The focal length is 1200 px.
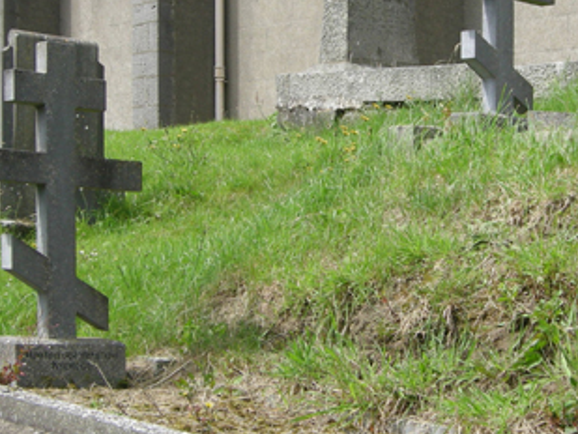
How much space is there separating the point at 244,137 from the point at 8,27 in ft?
33.1

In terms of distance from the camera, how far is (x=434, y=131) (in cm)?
624

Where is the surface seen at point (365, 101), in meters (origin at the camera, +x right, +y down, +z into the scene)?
(0.58, -0.88, 9.12)

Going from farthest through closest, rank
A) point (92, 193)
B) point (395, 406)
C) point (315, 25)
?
1. point (315, 25)
2. point (92, 193)
3. point (395, 406)

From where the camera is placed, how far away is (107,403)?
4.56 meters

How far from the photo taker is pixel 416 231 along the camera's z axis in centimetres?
500

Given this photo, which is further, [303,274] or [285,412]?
[303,274]

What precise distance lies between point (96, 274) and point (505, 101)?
249cm

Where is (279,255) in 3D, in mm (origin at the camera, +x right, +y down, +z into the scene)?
(-41, 178, 5683)

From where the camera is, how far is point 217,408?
4471 millimetres

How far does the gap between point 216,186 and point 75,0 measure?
463 inches

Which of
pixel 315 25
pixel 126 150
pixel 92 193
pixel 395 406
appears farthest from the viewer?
pixel 315 25

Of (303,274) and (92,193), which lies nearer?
(303,274)

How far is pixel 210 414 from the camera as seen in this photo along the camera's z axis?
434cm

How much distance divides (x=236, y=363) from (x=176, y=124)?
37.0 feet

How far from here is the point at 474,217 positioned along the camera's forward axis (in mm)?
4946

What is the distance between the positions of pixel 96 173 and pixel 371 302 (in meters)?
1.37

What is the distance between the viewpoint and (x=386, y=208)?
18.2ft

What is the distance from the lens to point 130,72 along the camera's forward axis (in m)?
18.3

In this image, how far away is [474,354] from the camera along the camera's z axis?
4.19 meters

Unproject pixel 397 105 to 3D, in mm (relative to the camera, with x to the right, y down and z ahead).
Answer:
(800, -823, 8840)

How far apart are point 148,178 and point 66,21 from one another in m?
11.3

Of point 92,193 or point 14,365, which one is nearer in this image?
point 14,365
